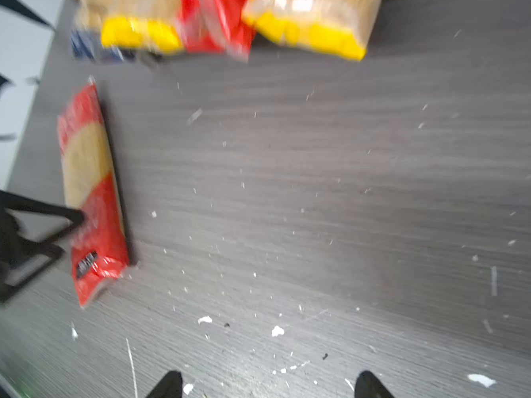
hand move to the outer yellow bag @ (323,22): Right by 3 cm; up by 12 cm; forward by 12 cm.
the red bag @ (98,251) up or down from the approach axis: Down.
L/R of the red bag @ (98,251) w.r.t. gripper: Left.
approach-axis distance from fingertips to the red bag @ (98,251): 19 cm.
